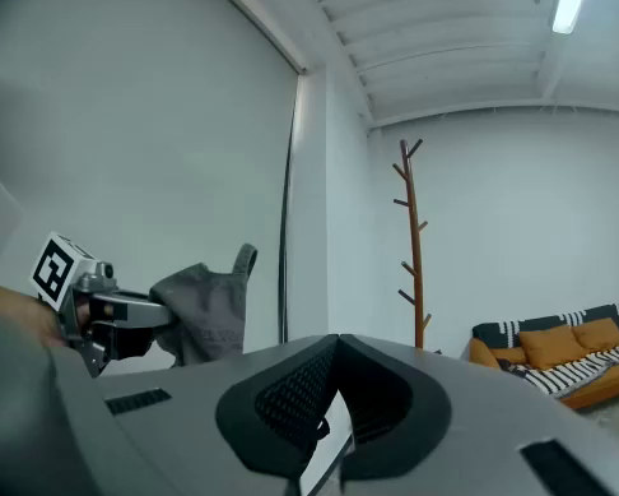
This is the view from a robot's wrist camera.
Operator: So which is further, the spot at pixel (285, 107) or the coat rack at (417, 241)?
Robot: spot at pixel (285, 107)
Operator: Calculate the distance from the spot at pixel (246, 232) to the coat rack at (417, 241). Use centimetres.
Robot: 69.1
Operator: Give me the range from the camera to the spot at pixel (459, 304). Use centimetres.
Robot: 127.3
